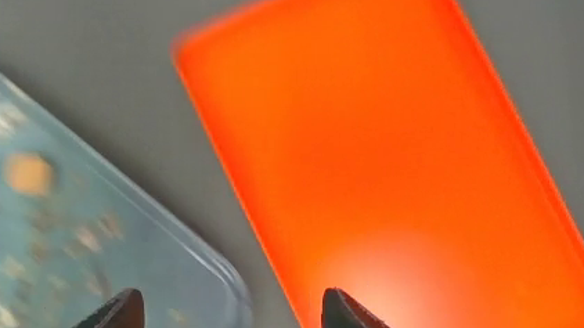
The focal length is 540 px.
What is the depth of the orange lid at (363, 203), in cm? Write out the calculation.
True size ~ 20.6 cm
Opposite edges: (266, 253), (523, 124)
Size in the image = sqrt((523 - 266)**2 + (253 - 124)**2) = 288 px
Depth = focal length * true size / size in the image = 540 * 20.6 / 288 = 38.6 cm
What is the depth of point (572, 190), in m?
0.392
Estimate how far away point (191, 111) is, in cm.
40.1
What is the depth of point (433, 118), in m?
0.396
